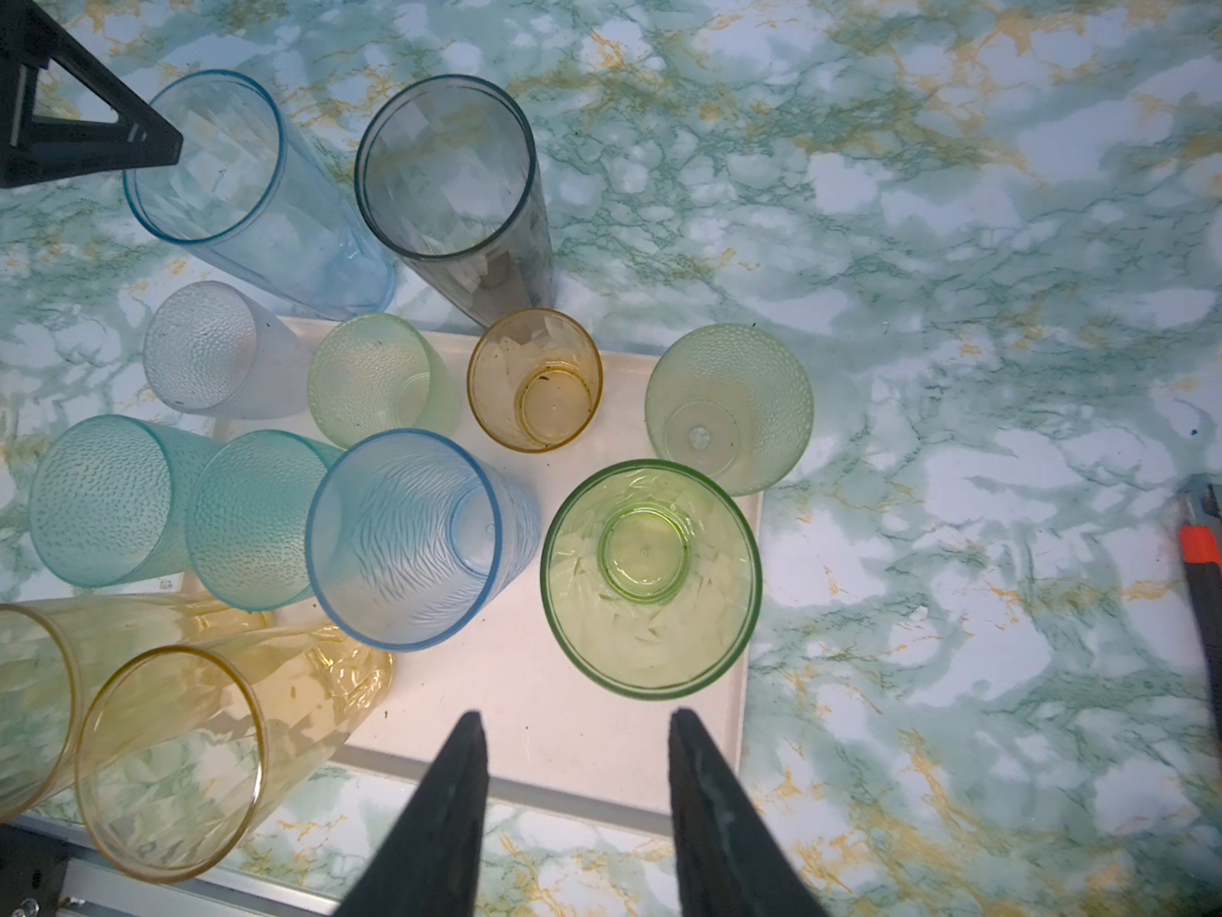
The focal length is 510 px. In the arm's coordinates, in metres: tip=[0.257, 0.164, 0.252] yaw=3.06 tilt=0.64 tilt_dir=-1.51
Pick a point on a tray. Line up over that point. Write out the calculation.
Tray: at (577, 743)
Where the gripper would land: (608, 594)
Offset right in the image: about -0.020 m
Offset up in the image: about -0.085 m
Image right, in the arm's axes = (cos(yaw), sin(yaw)) = (cos(3.06), sin(3.06)) = (-0.997, 0.082)
Image up, in the arm's axes = (-sin(yaw), cos(yaw)) = (-0.082, -0.997)
Move = offset right * image right + offset up * image up = -0.020 * (-0.997, 0.082) + (-0.085) * (-0.082, -0.997) = (0.027, 0.083) m
New position = tip + move = (0.257, 0.164) + (0.027, 0.083) = (0.284, 0.247) m
Distance to move = sqrt(0.027^2 + 0.083^2) = 0.087 m
Already lined up (within 0.02 m)? 0.087 >= 0.02, so no
